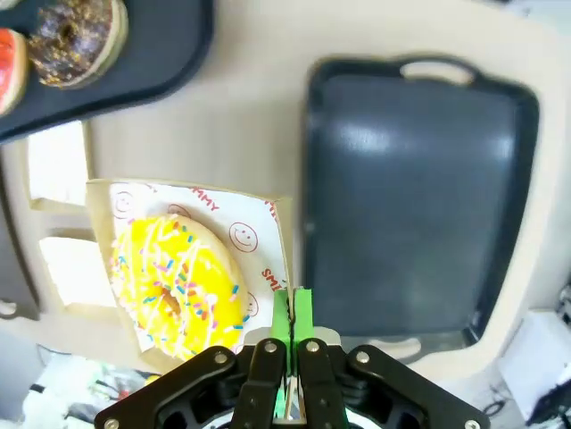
Input: Does point (285,129) fall at a range of less than 150 mm from the camera?
A. No
B. Yes
Output: A
Input: Does point (114,266) fall at a range of less than 200 mm from the camera?
A. No
B. Yes
Output: B
Input: Does point (227,184) fall at a range of less than 890 mm from the camera?
A. Yes
B. No
Output: A
Input: Does point (420,293) fall at a range of less than 600 mm from the camera?
A. No
B. Yes
Output: B
Input: Does point (57,332) fall at a range of less than 300 mm from the camera?
A. No
B. Yes
Output: A
Input: Does point (356,173) fall at a range of less than 800 mm from the camera?
A. Yes
B. No
Output: A
Input: What's the camera's distance to point (486,129)?
A. 219 mm
B. 324 mm
C. 148 mm
Output: B
